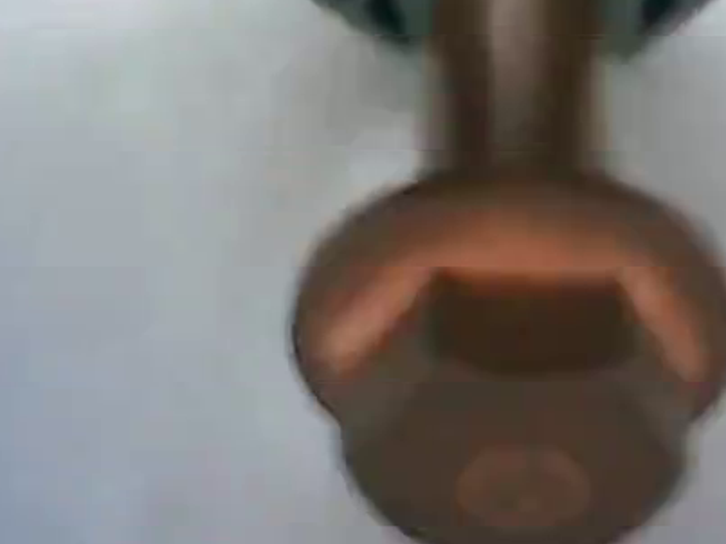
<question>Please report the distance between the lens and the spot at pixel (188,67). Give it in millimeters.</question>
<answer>about 122 mm</answer>
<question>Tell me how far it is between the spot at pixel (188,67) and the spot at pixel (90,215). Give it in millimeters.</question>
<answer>about 42 mm</answer>
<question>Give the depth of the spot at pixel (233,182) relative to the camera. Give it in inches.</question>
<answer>about 5.3 in</answer>
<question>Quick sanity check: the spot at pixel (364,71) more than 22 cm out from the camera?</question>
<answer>no</answer>
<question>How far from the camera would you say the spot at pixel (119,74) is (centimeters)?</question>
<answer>about 12.6 cm</answer>
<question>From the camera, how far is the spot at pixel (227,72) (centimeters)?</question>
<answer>about 12.1 cm</answer>
